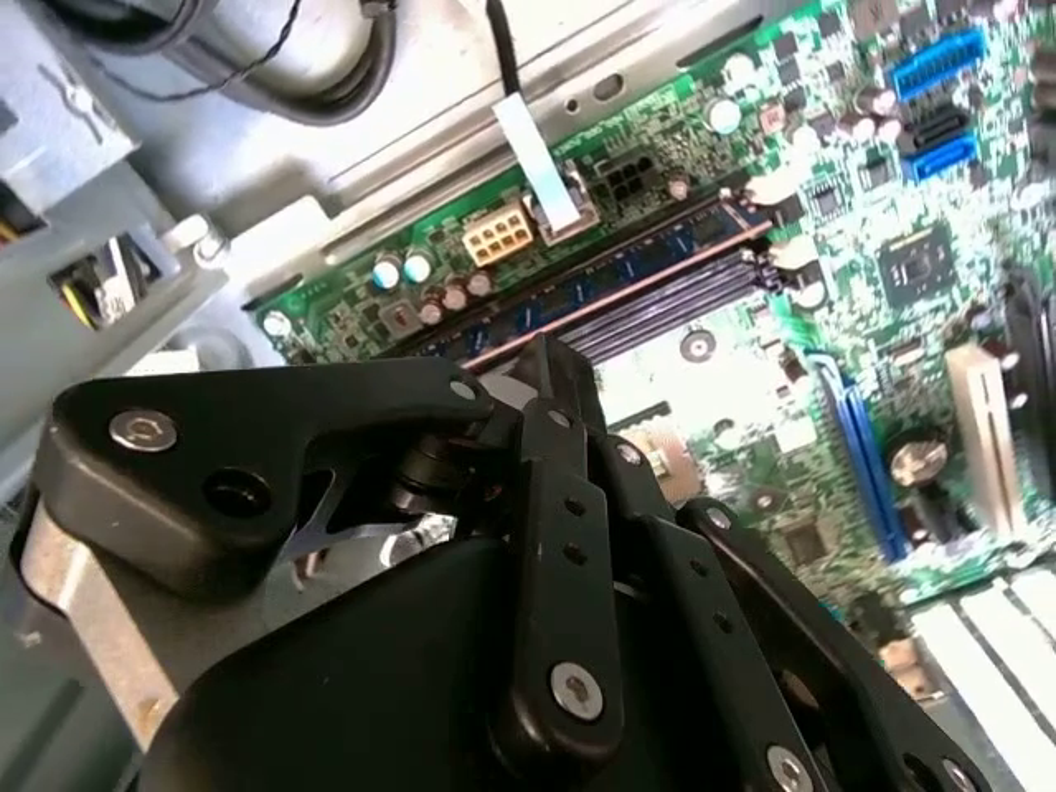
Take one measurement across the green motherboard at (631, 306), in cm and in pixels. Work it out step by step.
Physical span ~ 24.7 cm
Edge pixels: (258, 306), (1007, 306)
Span in pixels = 1007 - 258 = 749 px
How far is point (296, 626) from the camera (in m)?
0.064
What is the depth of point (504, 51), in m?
0.172
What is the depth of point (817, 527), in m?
0.262
